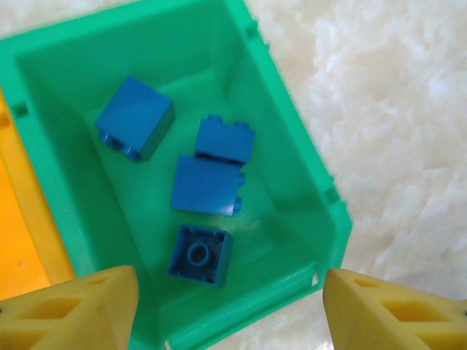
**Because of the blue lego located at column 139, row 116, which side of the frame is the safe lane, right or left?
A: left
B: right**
B

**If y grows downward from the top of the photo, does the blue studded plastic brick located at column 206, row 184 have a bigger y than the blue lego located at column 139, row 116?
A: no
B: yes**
B

